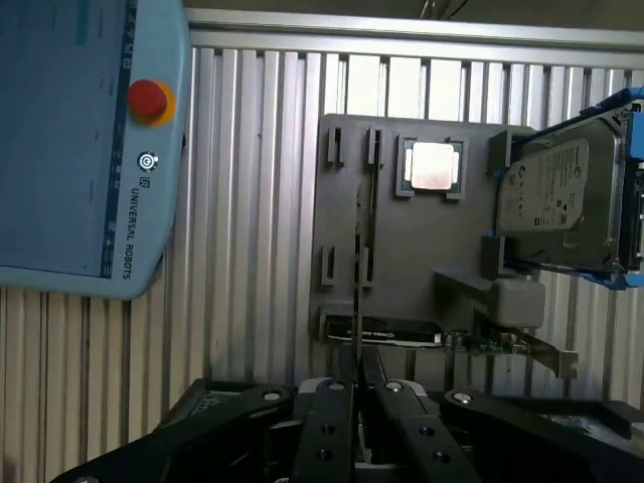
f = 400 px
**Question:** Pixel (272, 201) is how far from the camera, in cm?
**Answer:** About 38.4cm.

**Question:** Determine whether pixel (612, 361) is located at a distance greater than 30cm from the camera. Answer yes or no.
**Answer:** Yes.

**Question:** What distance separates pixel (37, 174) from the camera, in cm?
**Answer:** I'd estimate 34.7cm.

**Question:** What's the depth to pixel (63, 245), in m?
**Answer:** The camera is 0.347m from pixel (63, 245).

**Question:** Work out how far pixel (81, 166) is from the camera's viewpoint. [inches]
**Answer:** Somewhere near 13.6in.

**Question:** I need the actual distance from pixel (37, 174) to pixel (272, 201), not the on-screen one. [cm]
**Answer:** I get 20.8cm.

